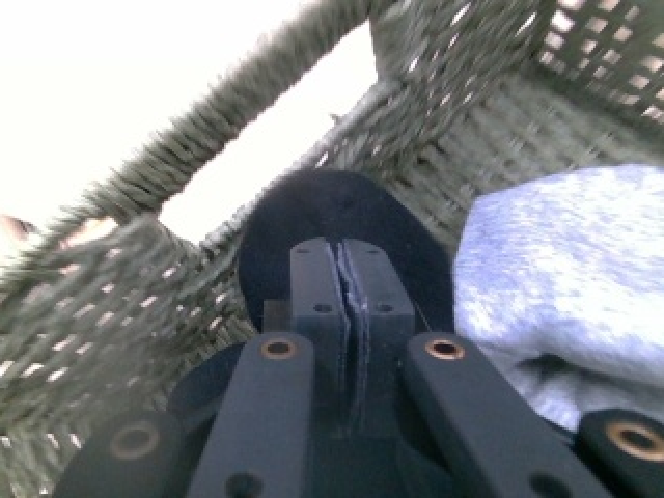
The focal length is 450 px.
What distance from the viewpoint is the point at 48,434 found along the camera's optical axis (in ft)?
0.486

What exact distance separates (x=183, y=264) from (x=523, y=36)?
0.549 feet

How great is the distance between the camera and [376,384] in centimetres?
8.4

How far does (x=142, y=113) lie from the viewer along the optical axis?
0.207 metres

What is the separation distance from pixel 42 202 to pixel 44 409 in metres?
0.108

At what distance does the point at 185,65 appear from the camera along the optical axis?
0.700ft

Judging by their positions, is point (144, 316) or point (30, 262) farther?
point (144, 316)

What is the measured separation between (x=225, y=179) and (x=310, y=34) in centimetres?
13.6

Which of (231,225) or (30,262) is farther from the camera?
(231,225)

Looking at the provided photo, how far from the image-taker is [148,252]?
0.122m

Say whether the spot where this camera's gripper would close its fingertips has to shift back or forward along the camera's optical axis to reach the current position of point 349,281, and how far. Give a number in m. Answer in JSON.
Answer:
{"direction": "back", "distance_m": 0.018}

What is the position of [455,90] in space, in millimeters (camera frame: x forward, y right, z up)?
(184, 49, 63)

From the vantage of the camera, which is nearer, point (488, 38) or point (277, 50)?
point (277, 50)

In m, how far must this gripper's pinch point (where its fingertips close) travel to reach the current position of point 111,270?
0.059

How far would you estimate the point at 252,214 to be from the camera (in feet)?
0.425

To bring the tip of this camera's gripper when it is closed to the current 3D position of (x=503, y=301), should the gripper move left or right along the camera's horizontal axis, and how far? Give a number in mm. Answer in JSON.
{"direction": "right", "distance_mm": 54}

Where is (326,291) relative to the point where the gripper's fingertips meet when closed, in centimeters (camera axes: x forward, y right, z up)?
(-2.5, 0.0, -0.2)

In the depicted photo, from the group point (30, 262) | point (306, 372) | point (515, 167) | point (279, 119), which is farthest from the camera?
point (279, 119)

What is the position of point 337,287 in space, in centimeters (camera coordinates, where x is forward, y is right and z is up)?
(9.0, 0.1, -0.8)

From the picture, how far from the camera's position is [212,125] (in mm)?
106

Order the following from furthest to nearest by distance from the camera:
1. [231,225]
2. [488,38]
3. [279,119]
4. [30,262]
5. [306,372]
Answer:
1. [279,119]
2. [488,38]
3. [231,225]
4. [30,262]
5. [306,372]

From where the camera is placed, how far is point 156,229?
0.386 ft

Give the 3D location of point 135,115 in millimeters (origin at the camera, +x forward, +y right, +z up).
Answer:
(207, -94, 64)

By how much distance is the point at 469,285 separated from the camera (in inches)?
6.03

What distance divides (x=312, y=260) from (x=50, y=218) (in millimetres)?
61

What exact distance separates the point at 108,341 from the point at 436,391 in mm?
116

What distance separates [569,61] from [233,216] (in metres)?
0.161
